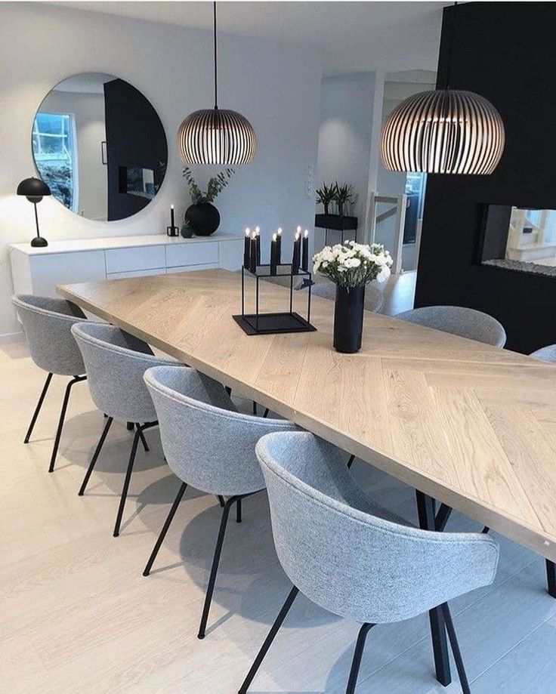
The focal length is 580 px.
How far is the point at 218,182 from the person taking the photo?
5.35 metres

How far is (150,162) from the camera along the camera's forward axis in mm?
5020

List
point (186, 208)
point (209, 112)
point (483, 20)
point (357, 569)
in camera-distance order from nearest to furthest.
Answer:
point (357, 569) → point (209, 112) → point (483, 20) → point (186, 208)

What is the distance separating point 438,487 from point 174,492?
1559 millimetres

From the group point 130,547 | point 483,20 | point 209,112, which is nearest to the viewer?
point 130,547

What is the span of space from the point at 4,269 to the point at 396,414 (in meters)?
3.83

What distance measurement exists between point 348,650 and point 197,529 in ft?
2.62

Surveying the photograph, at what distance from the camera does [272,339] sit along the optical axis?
92.9 inches

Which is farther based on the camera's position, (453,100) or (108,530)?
(108,530)

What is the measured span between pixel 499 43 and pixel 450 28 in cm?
41

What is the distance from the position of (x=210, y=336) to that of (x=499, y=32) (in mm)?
3153

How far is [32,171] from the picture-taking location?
4453 mm

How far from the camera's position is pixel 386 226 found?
779cm

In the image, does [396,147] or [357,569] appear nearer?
[357,569]

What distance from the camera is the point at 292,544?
1.36 m

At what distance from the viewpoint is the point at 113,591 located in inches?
79.6

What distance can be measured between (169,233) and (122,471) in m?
2.80

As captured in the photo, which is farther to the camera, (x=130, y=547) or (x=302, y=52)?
(x=302, y=52)

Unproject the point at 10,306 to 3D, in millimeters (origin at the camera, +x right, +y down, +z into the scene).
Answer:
(-2124, -323, 4625)

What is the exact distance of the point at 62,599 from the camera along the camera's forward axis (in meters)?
1.98

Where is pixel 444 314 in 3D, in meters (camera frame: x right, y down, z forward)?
(0.81, -0.16, 2.82)

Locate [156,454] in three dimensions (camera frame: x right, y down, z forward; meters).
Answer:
(-0.61, 0.55, 2.94)

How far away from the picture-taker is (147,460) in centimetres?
289
